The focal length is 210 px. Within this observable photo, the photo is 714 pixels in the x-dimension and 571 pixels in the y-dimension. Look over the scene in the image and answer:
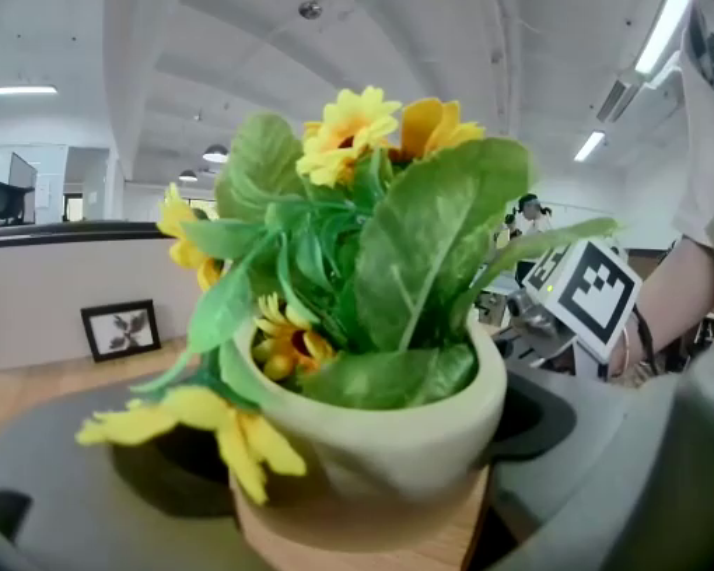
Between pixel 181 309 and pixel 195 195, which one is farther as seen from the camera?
pixel 195 195

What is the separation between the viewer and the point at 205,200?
491.4cm

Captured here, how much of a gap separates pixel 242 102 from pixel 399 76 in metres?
2.96

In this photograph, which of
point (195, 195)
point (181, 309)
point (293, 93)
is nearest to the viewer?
point (181, 309)

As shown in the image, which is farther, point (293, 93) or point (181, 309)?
point (293, 93)

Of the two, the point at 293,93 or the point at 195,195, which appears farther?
the point at 195,195

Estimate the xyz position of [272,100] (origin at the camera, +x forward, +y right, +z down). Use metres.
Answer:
(2.926, -1.623, -3.466)

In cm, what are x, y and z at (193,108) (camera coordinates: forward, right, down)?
(259.9, -320.3, -333.4)

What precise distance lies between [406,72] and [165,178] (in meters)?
5.99

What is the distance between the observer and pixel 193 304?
43.5 centimetres

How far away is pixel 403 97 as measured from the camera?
296.7 centimetres

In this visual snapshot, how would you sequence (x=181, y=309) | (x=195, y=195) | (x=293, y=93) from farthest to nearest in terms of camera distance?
(x=195, y=195), (x=293, y=93), (x=181, y=309)

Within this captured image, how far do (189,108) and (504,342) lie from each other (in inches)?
211.04

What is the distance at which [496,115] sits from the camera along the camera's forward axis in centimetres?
273.8

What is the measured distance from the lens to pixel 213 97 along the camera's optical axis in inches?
97.60

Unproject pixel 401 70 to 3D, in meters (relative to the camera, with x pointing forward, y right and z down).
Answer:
(2.313, 0.720, -3.383)

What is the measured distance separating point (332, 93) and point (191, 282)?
4.33 meters

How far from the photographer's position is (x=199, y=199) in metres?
4.77

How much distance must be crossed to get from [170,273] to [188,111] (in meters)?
4.96

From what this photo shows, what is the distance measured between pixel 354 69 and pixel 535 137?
377.9 centimetres

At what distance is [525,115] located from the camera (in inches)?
98.03

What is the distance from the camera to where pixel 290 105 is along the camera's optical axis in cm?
317.0

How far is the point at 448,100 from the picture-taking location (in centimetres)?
278.6
